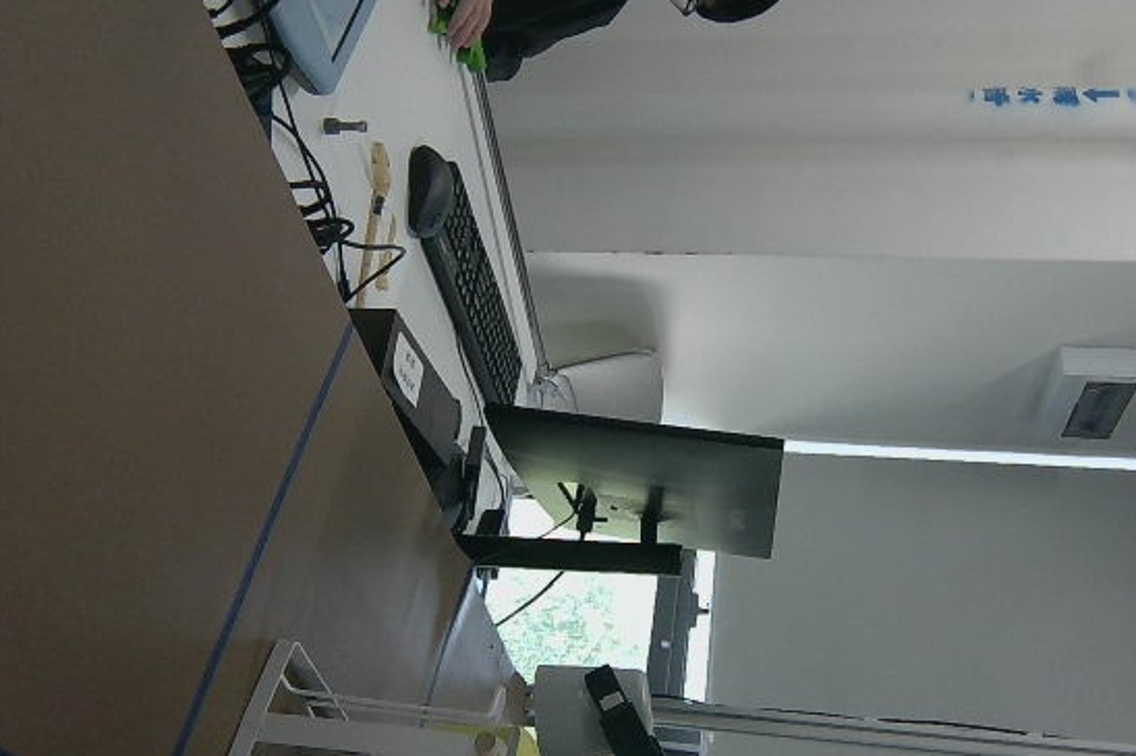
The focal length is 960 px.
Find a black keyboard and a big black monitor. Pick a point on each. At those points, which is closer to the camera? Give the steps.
Black keyboard: at (455, 253), depth ≈ 124.9 cm
Big black monitor: at (668, 487), depth ≈ 112.8 cm
Comparison: 112.8 < 124.9
Closer to the camera: big black monitor
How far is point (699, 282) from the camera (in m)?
2.421
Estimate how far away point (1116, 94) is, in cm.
221.2
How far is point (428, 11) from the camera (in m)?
1.162
